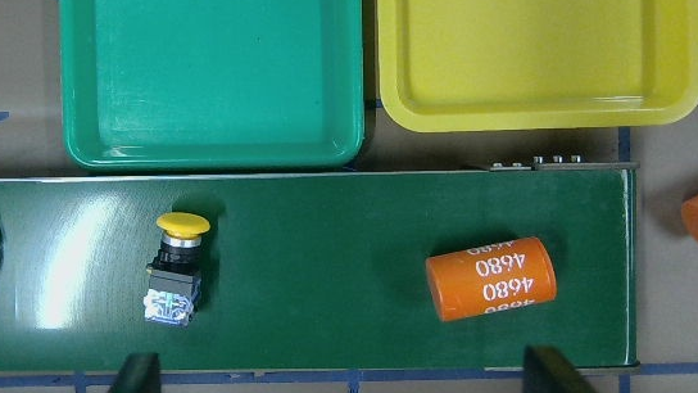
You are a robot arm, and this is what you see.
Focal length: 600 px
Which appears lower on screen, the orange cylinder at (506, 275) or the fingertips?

the fingertips

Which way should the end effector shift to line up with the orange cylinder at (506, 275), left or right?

right

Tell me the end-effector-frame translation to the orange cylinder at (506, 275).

right 141 mm, then down 65 mm, then forward 267 mm

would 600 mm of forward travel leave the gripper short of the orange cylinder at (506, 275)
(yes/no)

no

